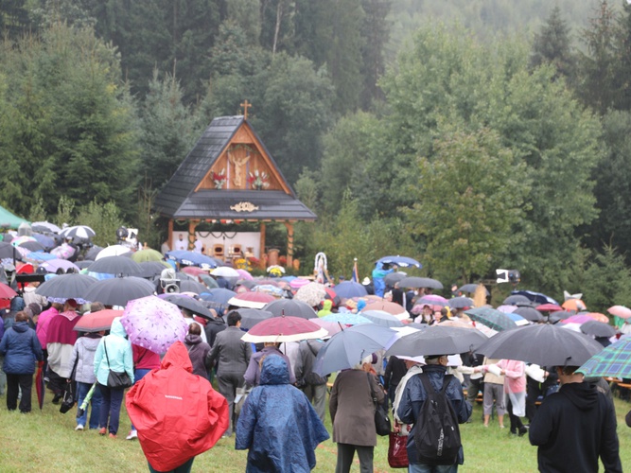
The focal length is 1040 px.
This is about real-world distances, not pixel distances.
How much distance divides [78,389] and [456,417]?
5.76m

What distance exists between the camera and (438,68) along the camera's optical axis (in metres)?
48.7

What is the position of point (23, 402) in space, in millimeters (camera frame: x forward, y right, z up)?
(13106, -3700, -2101)

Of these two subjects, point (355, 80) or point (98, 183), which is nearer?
point (98, 183)

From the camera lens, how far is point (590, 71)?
53450mm

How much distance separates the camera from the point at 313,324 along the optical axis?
1121 cm

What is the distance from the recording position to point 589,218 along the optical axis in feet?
146

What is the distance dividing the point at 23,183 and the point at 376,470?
2854cm

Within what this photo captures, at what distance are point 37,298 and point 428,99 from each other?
111 feet

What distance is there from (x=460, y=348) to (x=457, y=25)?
153 ft

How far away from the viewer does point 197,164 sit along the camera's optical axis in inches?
1562

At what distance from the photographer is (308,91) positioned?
65.2 metres

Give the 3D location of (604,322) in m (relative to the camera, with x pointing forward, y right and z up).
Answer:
(19.27, 5.34, -1.58)

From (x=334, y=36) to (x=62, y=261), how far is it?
61086 mm

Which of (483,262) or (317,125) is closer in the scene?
(483,262)

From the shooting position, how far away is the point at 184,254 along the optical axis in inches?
965

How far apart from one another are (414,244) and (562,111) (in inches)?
357

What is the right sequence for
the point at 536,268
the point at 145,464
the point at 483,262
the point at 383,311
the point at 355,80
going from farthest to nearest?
the point at 355,80 > the point at 536,268 > the point at 483,262 > the point at 383,311 > the point at 145,464

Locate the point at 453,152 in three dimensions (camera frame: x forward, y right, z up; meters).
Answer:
(35.05, 4.66, 2.82)

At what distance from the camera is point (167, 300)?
44.8 ft

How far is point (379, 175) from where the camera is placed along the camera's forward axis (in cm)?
4909

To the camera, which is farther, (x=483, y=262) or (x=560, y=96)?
(x=560, y=96)

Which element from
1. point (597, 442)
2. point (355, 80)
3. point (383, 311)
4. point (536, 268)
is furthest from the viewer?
point (355, 80)
